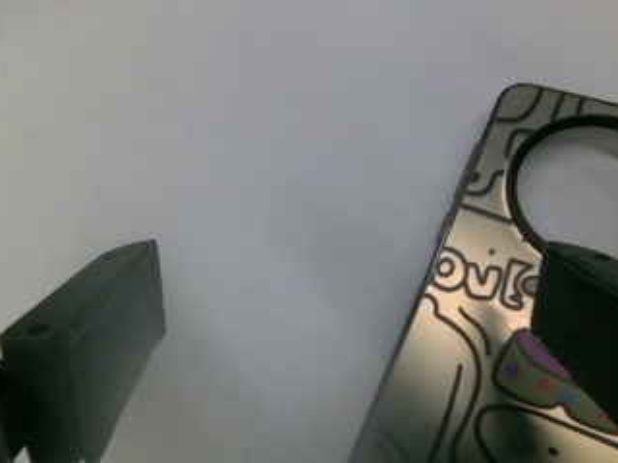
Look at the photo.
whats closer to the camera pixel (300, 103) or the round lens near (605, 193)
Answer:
round lens near (605, 193)
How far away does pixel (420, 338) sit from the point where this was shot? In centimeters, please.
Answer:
12.7
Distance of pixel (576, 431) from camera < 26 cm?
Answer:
Yep
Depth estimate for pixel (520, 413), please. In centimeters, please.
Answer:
11.5
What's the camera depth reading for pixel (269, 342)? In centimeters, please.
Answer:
14.6
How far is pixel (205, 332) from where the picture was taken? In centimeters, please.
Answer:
15.2
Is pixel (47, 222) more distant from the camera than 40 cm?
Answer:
Nope
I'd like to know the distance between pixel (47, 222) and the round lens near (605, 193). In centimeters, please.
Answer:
21.8
